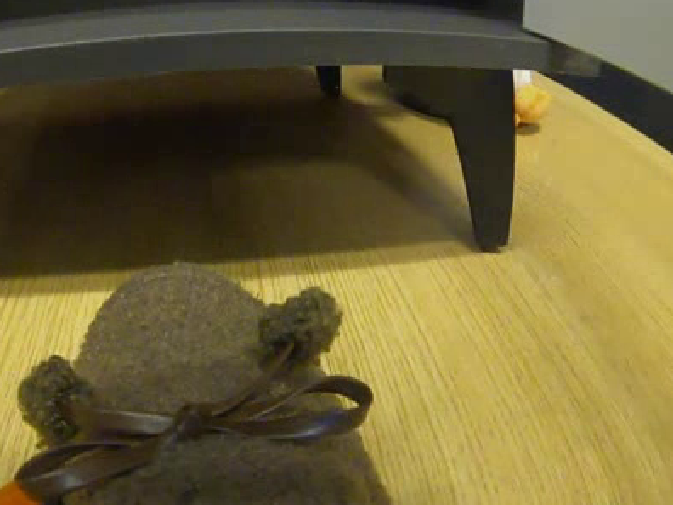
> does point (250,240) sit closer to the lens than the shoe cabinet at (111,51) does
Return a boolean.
false
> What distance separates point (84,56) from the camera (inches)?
5.6 inches
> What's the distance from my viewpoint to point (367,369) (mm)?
203 millimetres
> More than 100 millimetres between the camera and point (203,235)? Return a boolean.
true
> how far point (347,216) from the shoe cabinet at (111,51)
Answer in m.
0.165 metres
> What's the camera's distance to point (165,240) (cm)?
25.4 centimetres
